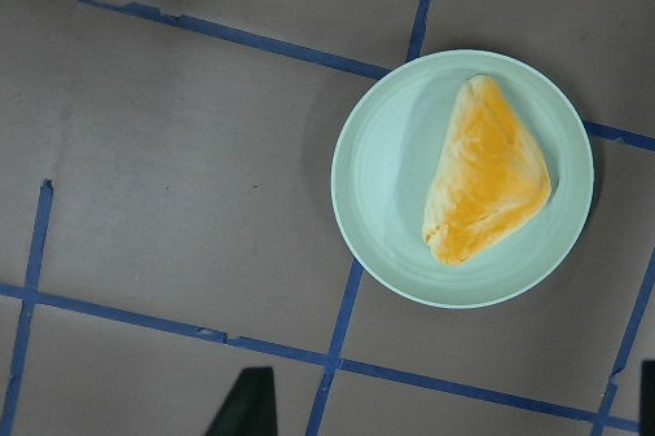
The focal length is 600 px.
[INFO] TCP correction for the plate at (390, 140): 0.028 m left and 0.044 m up
